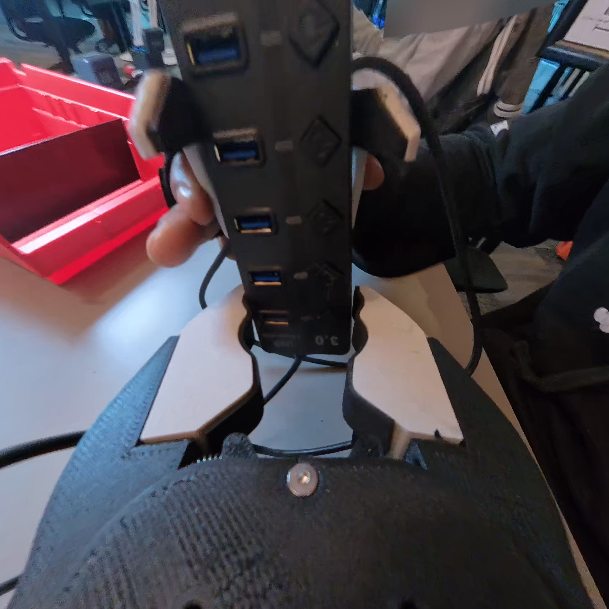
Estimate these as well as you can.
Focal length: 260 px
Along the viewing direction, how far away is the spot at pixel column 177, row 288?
about 261 mm
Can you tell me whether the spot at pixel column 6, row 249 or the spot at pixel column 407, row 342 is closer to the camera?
the spot at pixel column 407, row 342
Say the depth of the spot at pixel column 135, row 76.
about 648 mm
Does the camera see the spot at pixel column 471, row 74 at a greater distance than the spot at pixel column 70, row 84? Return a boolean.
true
